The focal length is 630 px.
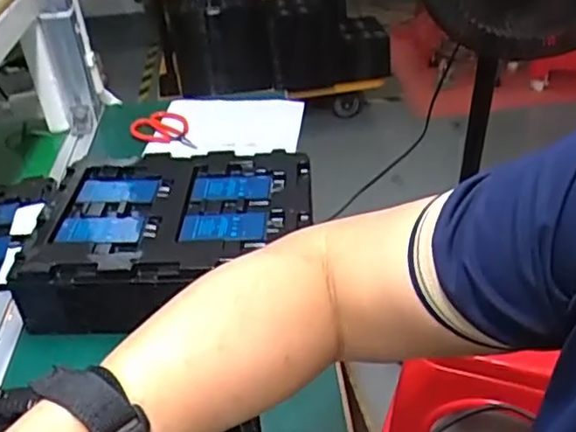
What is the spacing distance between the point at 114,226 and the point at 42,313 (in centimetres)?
10.8

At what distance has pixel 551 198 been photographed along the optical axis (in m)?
0.270

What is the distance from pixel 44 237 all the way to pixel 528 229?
482mm

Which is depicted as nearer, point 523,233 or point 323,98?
point 523,233

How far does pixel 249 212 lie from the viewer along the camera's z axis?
642 millimetres

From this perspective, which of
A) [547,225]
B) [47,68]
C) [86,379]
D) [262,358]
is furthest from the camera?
[47,68]

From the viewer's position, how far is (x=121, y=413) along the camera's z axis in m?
0.293

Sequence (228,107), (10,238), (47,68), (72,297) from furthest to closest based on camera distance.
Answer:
1. (228,107)
2. (47,68)
3. (10,238)
4. (72,297)

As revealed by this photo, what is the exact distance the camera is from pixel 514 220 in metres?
0.283

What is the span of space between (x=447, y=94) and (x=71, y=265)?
2.280m

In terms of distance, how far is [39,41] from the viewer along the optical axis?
0.865 meters

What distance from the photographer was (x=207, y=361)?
0.325 meters

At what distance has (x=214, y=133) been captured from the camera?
1.102 meters

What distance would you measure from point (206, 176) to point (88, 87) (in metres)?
0.352

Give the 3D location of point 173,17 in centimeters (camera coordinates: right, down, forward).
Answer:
(-42.1, -73.0, 230.9)

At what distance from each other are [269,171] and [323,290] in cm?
34.7

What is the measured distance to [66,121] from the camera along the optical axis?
0.940 m

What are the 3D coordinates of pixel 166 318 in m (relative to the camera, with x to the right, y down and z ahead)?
(-0.067, 0.056, 0.345)

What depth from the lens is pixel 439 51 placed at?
278.4 centimetres

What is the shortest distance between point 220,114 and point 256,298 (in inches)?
29.06

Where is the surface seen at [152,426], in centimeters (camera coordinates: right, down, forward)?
(-6.6, 10.2, 30.5)

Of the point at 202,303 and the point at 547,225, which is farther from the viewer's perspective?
the point at 202,303

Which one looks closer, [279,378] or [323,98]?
[279,378]
